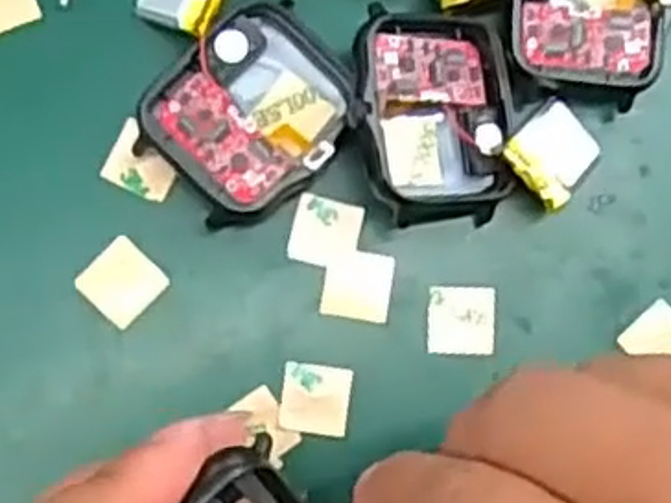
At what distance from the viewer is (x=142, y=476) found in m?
0.201

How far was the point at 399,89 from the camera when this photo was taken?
0.255 meters

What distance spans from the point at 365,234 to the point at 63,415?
7.9 centimetres

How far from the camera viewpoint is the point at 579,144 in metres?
0.266

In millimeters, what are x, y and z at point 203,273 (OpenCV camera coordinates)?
(-30, 5, 259)

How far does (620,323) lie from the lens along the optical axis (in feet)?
0.879

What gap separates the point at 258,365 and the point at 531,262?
0.068 m

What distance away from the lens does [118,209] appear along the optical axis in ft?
0.849

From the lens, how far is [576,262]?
26.9 cm

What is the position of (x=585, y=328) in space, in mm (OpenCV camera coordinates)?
(58, 18, 267)

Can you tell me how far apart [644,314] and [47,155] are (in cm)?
14.2

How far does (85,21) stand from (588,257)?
0.420 ft

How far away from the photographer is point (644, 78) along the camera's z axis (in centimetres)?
27.1

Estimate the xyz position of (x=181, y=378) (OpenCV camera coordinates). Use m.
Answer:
(-0.034, 0.028, 0.254)

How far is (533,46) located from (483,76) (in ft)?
0.043

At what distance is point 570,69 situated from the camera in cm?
26.8

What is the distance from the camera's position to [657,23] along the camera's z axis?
26.9 cm

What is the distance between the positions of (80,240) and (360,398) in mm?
72
